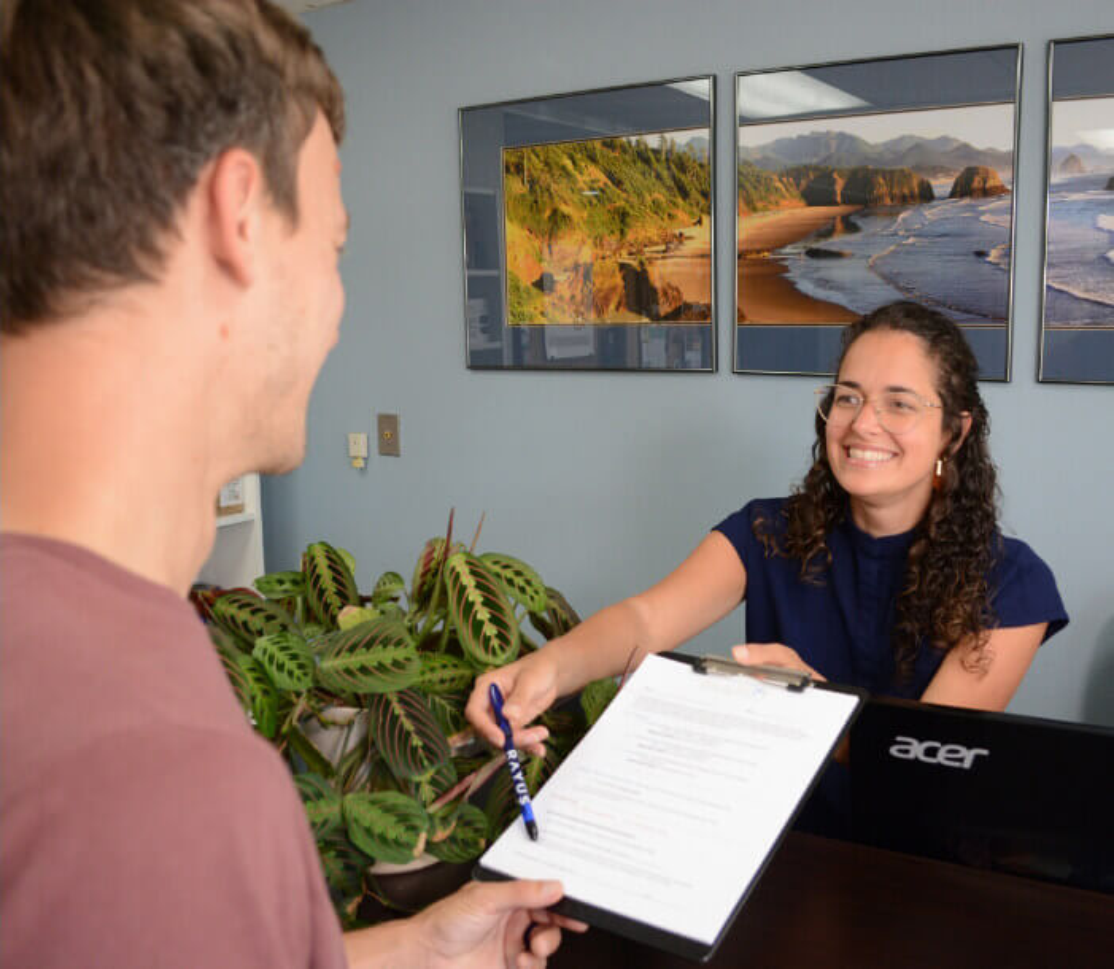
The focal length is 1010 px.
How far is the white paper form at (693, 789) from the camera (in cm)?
91.3
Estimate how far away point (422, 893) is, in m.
1.035
